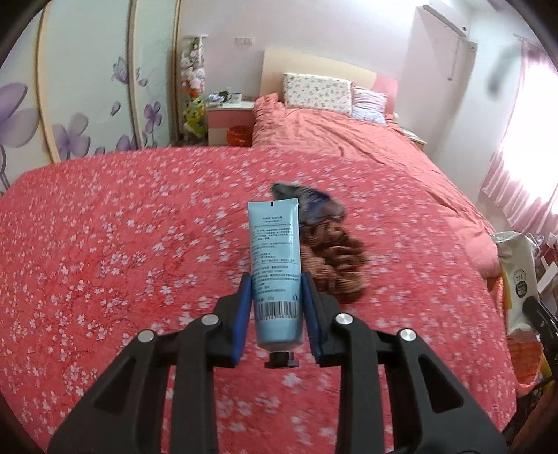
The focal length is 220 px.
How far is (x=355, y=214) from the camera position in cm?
29.0

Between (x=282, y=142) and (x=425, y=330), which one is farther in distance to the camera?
(x=282, y=142)

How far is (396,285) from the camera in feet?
0.691

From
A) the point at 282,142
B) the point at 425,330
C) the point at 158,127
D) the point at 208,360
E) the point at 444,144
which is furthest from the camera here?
the point at 444,144

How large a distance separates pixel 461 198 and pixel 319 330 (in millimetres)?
1553

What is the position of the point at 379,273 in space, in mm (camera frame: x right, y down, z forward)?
(114, 52, 220)

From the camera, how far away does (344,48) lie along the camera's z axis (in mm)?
1526

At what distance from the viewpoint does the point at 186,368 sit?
49 mm

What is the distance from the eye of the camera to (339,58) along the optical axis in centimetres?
161.1

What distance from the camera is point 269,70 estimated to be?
5.290 ft

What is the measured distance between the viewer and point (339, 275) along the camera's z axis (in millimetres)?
179

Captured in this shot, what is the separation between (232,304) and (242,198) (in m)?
0.212

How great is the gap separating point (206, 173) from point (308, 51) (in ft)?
6.859

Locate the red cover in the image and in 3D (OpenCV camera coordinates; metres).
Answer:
(105, 244), at (-0.206, 0.020, 0.193)

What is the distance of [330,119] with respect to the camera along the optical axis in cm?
157.3

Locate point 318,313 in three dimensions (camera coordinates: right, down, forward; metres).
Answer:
(0.016, 0.034, 0.079)

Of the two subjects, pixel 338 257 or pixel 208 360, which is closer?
pixel 208 360

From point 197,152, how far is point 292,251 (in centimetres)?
33.1

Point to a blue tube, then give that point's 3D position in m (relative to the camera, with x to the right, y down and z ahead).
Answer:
(276, 265), at (-0.001, 0.020, 0.115)
